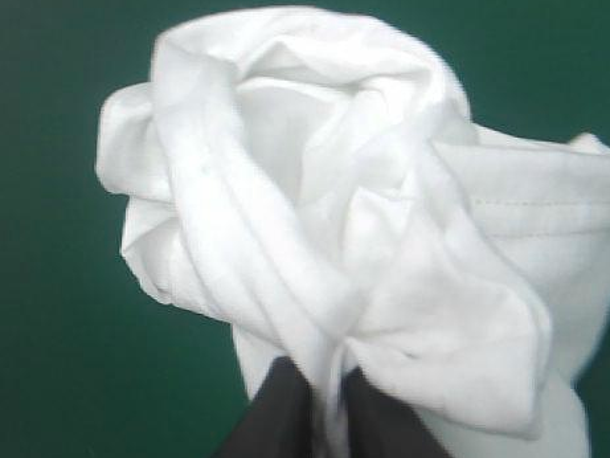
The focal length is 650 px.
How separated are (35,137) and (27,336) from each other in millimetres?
160

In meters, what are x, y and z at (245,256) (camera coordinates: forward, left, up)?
(0.117, 0.011, -0.005)

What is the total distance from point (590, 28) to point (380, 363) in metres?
0.191

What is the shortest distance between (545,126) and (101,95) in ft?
1.077

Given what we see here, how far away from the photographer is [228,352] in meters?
0.364

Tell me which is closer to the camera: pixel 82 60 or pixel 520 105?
pixel 520 105

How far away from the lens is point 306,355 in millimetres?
108

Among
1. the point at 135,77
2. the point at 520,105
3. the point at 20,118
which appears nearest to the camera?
the point at 520,105

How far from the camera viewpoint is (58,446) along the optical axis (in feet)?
1.583

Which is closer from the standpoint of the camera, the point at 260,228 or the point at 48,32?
the point at 260,228

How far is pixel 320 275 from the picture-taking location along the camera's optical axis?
109 millimetres

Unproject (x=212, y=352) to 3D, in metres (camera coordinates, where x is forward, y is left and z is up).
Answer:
(0.373, 0.053, -0.071)

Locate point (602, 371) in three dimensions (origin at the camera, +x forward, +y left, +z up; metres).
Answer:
(0.232, -0.106, -0.050)

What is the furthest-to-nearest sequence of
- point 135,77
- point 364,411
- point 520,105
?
point 135,77
point 520,105
point 364,411

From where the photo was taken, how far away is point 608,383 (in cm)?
23.0

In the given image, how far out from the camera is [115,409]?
43.5 cm

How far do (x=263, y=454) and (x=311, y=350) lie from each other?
26 mm

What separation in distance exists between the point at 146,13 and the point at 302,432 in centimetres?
39.6

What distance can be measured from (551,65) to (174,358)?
0.875 ft

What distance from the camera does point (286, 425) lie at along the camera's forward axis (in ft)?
0.300

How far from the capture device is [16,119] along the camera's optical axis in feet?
1.833

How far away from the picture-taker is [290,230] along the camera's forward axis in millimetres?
113

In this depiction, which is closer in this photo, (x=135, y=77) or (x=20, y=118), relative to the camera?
(x=135, y=77)
